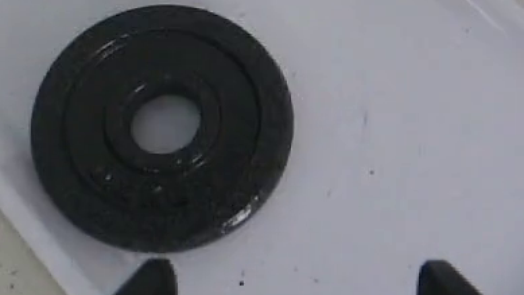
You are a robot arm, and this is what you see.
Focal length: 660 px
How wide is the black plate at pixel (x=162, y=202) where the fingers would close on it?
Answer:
about 3.7 inches
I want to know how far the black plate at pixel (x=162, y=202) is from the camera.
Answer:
about 9.1 inches
